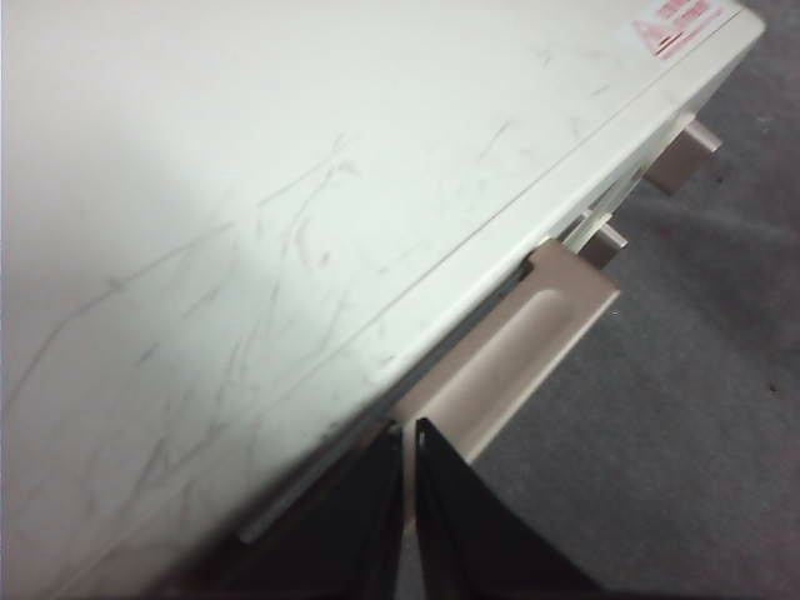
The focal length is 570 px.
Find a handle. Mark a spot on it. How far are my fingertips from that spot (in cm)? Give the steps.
Where the fingertips would meet: at (413, 437), depth ≈ 12.3 cm
Handle: at (513, 358), depth ≈ 15.3 cm
Ahead = object depth - fingertip depth = 15.3 - 12.3 = 3.0 cm
Right of the fingertips ≈ 2.7 cm
Down from the fingertips ≈ -1.4 cm
Straight-line distance = sqrt(ahead^2 + right^2 + down^2) = sqrt(3.0^2 + 2.7^2 + (-1.4)^2) = 4.3 cm
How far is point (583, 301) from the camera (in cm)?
16.5
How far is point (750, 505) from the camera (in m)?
0.35
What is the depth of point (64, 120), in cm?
14.5
